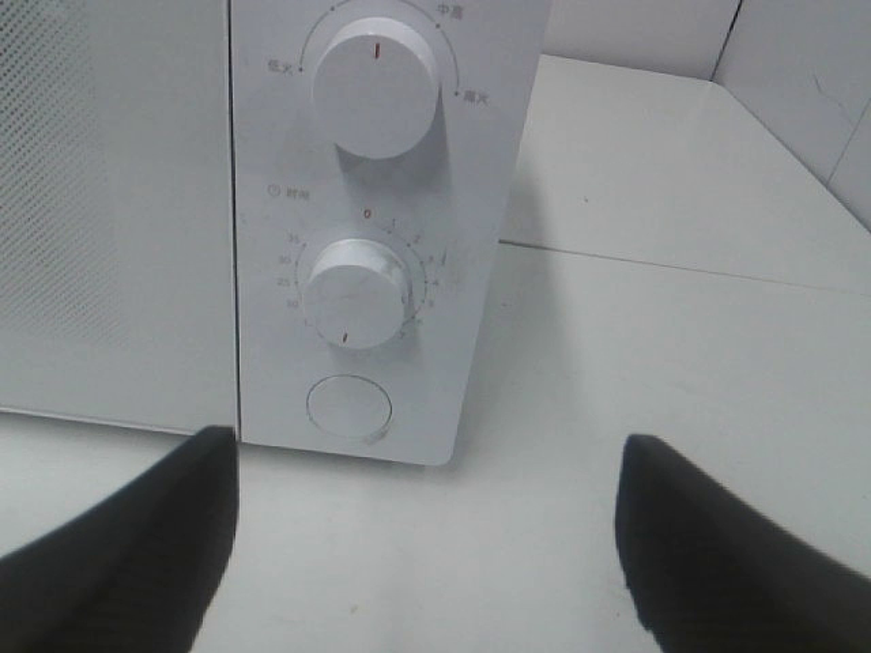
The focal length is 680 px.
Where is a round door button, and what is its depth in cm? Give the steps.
Position in the image: (350, 406)
Opposite edges: (308, 401), (390, 411)
Size in pixels = √((390 − 308)² + (411 − 401)²) = 83 px
Actual size ≈ 3.4 cm
Distance = focal length × actual size / size in pixels = 680 × 3.4 / 83 = 27.9 cm
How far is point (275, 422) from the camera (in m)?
0.287
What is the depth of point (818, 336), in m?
0.463
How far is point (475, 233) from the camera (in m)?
0.236
